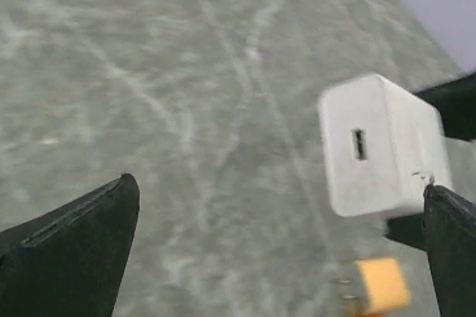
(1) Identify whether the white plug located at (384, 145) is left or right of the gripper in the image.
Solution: To bring the tool in line with the white plug located at (384, 145), nudge it right.
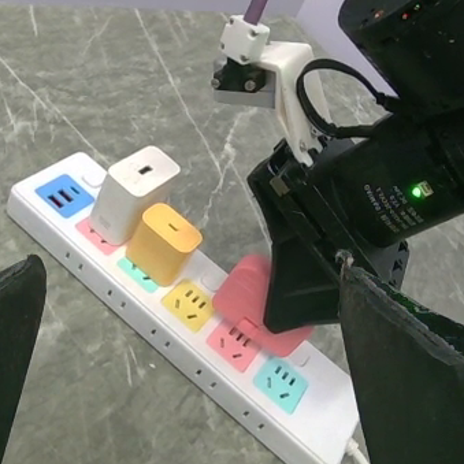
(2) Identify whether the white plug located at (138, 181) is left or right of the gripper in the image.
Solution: To bring the tool in line with the white plug located at (138, 181), nudge it left.
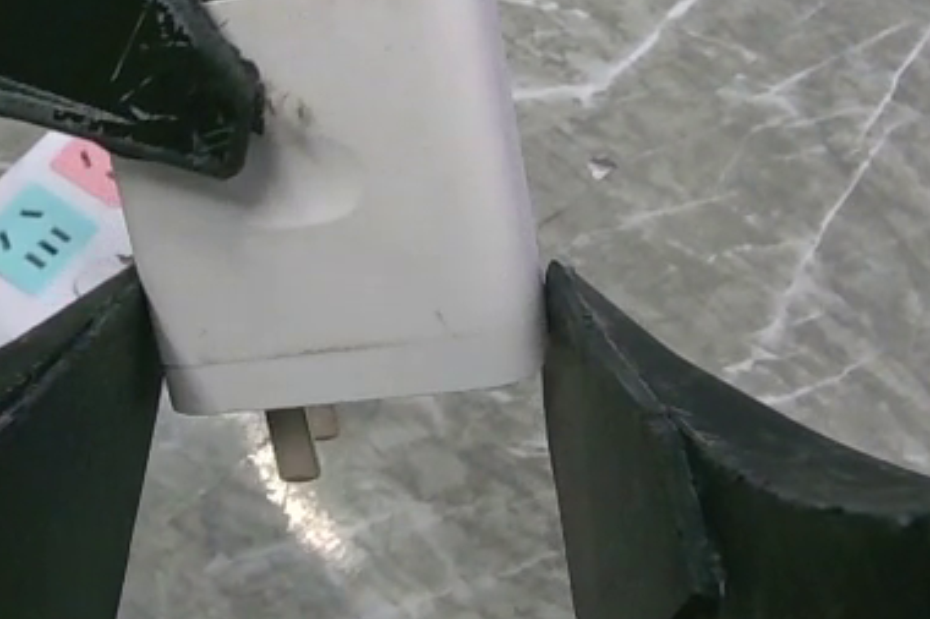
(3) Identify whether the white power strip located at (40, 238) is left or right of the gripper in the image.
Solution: To bring the tool in line with the white power strip located at (40, 238), nudge it left.
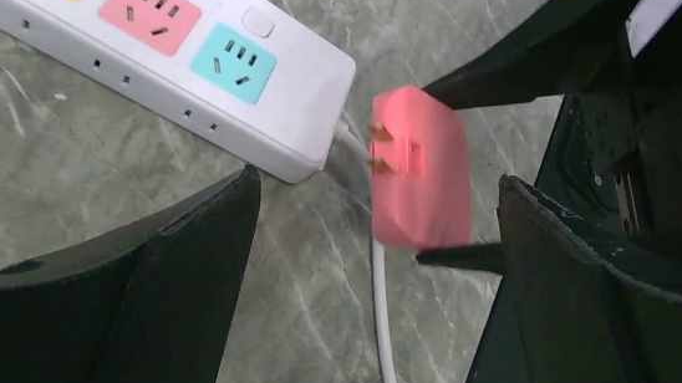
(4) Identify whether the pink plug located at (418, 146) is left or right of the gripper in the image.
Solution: To bring the tool in line with the pink plug located at (418, 146), nudge it right.
